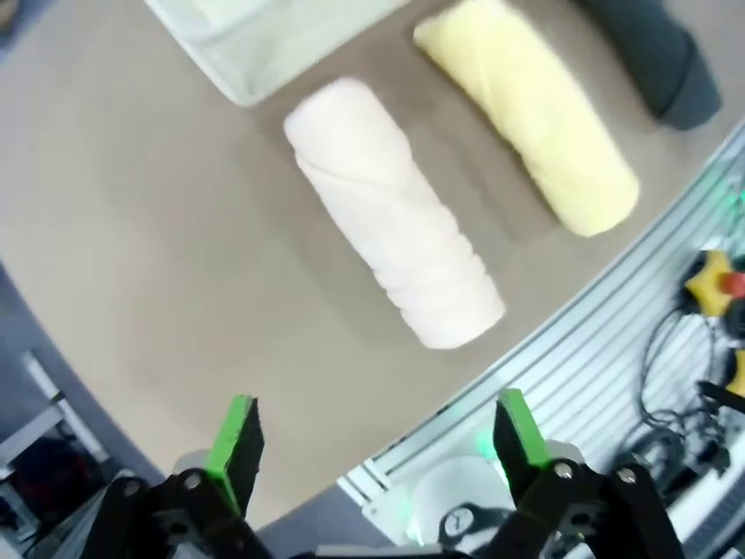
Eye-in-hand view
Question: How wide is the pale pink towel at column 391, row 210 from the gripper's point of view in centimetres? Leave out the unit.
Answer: 7.2

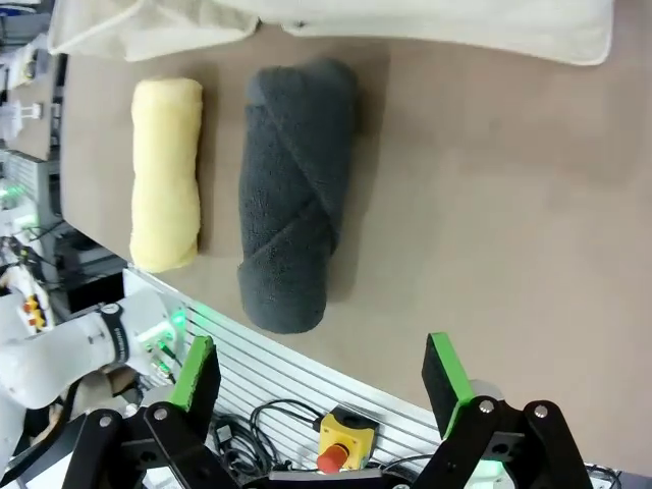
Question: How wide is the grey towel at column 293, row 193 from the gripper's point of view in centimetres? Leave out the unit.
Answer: 8.1

